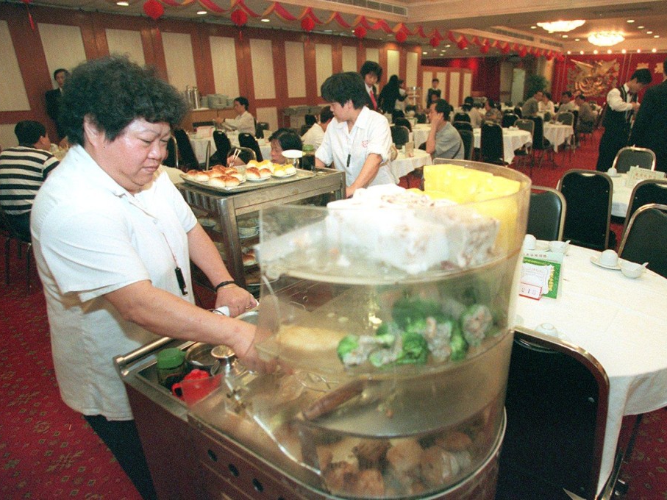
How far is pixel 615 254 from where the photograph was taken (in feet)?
6.34

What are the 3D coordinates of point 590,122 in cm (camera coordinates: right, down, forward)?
(693, -343, 1093)

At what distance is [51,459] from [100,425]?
100 centimetres

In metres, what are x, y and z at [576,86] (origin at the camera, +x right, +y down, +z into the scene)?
(11.30, -7.61, 18.91)

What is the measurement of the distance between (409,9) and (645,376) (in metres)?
10.7

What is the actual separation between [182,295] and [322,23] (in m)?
7.81

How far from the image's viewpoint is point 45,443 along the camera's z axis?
7.23ft

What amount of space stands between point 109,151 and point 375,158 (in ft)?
6.36

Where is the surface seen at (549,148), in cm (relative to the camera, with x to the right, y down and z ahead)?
(449, -212, 845)

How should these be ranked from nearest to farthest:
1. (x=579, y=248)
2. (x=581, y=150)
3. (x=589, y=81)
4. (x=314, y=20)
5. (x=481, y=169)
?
(x=481, y=169), (x=579, y=248), (x=314, y=20), (x=581, y=150), (x=589, y=81)

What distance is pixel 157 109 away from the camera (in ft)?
3.64

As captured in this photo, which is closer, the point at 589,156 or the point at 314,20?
the point at 314,20

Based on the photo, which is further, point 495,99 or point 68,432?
point 495,99

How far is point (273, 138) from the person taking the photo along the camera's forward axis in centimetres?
468

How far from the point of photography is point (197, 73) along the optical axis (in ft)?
29.4

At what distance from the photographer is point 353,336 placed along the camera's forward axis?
793mm

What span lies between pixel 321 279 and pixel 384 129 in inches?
91.7

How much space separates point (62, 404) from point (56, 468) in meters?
0.53

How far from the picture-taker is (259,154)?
6.11 meters

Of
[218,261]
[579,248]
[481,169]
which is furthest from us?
[579,248]

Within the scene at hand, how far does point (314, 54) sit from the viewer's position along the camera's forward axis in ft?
35.7

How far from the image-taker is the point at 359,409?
0.80 metres

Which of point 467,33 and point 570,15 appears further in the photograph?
point 467,33
